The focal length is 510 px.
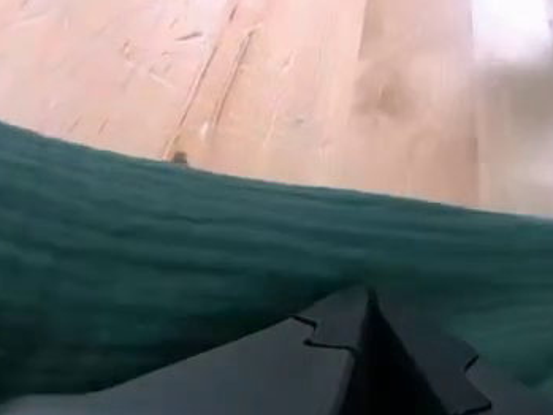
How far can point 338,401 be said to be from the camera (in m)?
0.060

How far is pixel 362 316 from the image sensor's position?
0.286 feet

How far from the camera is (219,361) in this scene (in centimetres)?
7.0

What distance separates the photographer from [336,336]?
0.079 meters

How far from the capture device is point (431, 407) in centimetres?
6.2

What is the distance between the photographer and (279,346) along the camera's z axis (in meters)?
0.077

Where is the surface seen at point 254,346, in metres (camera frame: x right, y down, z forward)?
(-0.003, 0.021, 0.076)

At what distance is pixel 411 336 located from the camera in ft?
0.258

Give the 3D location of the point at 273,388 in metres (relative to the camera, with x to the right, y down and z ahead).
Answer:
(0.000, 0.023, 0.063)

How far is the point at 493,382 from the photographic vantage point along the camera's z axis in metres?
0.063

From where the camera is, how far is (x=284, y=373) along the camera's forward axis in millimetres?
67
